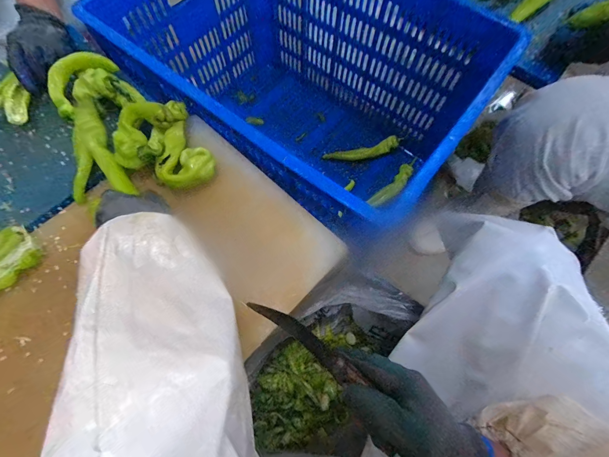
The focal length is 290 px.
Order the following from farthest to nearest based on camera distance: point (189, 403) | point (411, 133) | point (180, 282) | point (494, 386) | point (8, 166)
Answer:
point (411, 133)
point (8, 166)
point (494, 386)
point (180, 282)
point (189, 403)

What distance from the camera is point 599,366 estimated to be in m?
0.284

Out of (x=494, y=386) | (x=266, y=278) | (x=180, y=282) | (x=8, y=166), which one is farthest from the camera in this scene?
(x=8, y=166)

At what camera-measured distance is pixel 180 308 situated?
25.3cm

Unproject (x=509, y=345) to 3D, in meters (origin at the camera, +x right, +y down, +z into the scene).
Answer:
(0.216, 0.123, 0.304)

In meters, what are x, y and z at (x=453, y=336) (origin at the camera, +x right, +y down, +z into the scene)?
(0.180, 0.130, 0.347)

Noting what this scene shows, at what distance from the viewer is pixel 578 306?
28.8cm

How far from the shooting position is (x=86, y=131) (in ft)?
1.418

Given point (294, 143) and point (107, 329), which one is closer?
point (107, 329)

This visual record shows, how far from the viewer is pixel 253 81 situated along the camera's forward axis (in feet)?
2.967

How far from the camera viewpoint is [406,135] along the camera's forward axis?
0.825 meters

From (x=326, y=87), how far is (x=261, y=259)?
67.4 cm

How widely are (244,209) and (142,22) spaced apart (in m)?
0.495

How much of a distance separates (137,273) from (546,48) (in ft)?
2.914

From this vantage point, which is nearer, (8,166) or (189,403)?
(189,403)

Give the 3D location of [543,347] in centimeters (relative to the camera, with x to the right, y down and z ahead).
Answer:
(24.4, 12.2, 29.4)

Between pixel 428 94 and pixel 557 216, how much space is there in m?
0.479

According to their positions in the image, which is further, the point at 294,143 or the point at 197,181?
the point at 294,143

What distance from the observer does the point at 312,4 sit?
0.717 metres

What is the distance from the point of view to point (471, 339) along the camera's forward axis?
1.088ft

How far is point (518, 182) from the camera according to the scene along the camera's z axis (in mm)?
486

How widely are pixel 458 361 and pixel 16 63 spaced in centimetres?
79.0

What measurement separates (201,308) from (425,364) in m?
0.286
